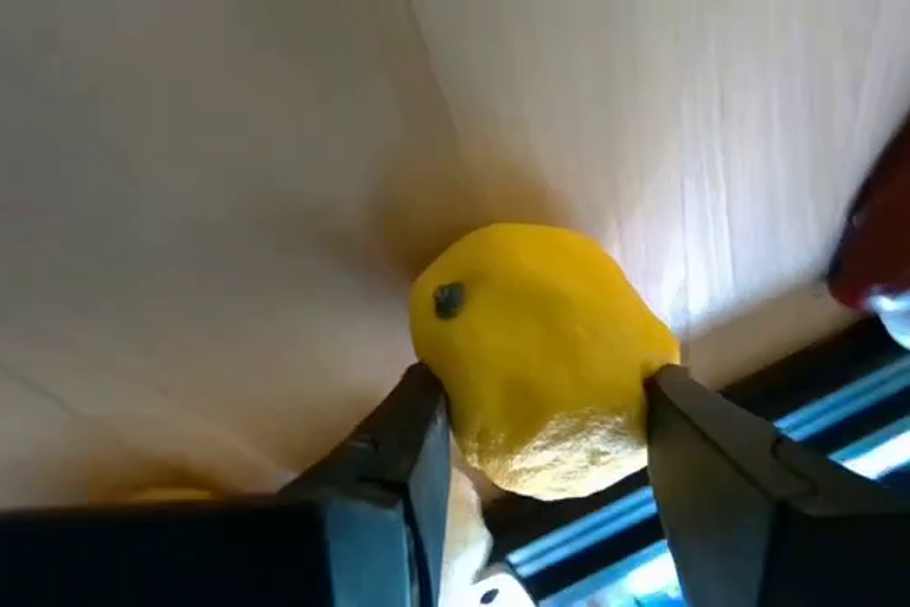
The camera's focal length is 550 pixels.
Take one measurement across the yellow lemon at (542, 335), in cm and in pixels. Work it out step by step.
True size ≈ 5.6 cm
Edge pixels: (495, 223), (606, 488)
Size in pixels = √((606 - 495)² + (488 - 223)²) = 287 px
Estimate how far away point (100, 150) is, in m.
0.084
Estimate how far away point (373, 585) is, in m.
0.058
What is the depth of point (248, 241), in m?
0.101
